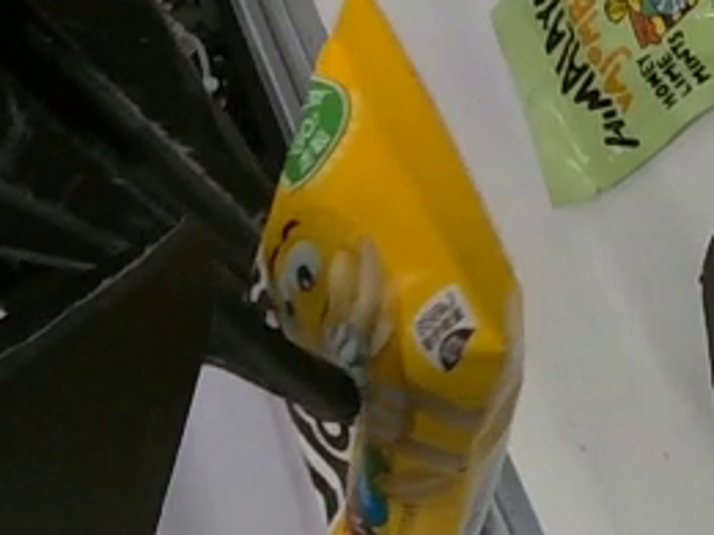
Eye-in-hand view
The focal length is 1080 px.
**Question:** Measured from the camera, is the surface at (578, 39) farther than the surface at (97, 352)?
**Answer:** Yep

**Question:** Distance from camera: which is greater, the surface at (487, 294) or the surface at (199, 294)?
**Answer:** The surface at (199, 294)

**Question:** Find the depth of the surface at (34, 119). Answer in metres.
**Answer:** 0.167 m

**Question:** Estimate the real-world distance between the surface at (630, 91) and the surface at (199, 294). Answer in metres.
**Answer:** 0.241 m

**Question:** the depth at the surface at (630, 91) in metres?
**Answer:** 0.351 m

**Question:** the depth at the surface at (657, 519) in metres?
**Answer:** 0.359 m

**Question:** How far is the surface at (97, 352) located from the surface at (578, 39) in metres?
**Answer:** 0.290 m

